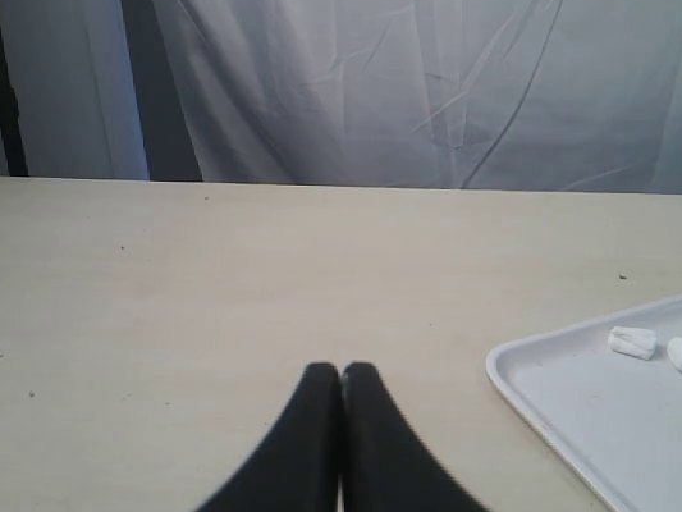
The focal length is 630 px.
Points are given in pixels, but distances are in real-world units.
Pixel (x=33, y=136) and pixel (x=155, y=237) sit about 36.1 cm from each other.
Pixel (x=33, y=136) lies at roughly 82.2 cm from the camera.
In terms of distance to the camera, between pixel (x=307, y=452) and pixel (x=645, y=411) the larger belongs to pixel (x=645, y=411).
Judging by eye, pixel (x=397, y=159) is 81.4 cm from the camera.
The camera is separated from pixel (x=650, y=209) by 64.7 cm.
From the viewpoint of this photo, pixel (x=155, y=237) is 58.1 cm away.
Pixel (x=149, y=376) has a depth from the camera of 41.2 cm.
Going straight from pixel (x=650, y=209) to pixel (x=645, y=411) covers 32.4 cm.
